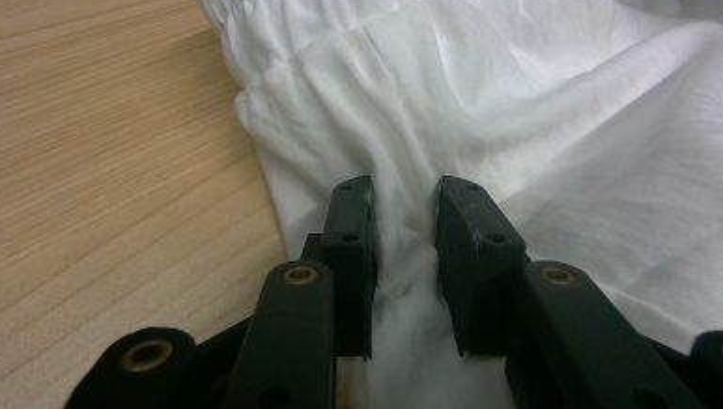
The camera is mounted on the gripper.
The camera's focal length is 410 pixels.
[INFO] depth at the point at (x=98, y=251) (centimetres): 10.5
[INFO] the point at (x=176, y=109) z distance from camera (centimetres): 13.1
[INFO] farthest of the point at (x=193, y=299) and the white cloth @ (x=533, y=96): white cloth @ (x=533, y=96)
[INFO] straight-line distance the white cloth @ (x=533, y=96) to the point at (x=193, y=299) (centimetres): 11.4
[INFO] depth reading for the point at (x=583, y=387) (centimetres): 5.0
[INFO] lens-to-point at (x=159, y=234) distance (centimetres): 10.9
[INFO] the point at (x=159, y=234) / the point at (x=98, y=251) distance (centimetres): 1.5
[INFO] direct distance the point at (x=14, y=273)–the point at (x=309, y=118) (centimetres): 8.2
